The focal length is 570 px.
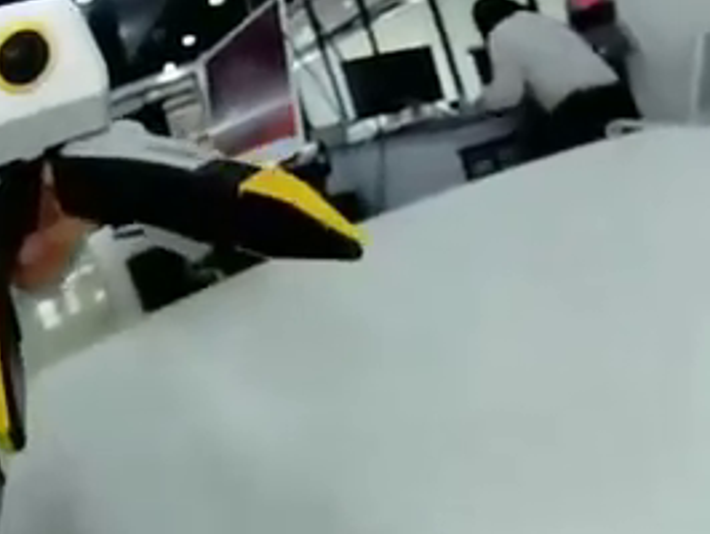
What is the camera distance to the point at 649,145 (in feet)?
2.778

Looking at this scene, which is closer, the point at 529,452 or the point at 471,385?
the point at 529,452

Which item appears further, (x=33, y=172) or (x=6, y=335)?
(x=33, y=172)

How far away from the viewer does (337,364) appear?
35.4 cm

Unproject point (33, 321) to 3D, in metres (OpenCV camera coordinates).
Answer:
(-2.662, 0.357, 4.124)

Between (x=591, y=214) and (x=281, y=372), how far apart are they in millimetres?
347

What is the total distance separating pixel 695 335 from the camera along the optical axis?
264 millimetres

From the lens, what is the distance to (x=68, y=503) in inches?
10.87

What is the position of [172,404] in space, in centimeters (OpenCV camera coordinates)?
(-12.8, 9.3, 37.0)

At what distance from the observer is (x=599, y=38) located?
215.0 centimetres

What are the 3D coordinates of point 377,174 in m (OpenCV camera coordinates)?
(0.102, -0.418, 2.521)

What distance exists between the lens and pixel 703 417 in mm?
199

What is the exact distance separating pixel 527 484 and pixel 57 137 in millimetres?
229

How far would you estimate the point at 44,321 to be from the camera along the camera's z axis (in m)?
4.148

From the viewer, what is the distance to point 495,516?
0.610 feet

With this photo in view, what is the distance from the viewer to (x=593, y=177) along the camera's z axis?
2.263 ft

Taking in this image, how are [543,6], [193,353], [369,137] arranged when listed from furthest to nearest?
1. [543,6]
2. [369,137]
3. [193,353]

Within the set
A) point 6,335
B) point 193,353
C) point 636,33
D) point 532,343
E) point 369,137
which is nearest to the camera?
point 6,335

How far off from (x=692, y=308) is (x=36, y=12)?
1.177 feet

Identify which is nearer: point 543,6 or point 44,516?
point 44,516

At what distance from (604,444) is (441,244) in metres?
0.360

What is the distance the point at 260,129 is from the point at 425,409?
27.09 inches

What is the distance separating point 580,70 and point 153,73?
478.0cm
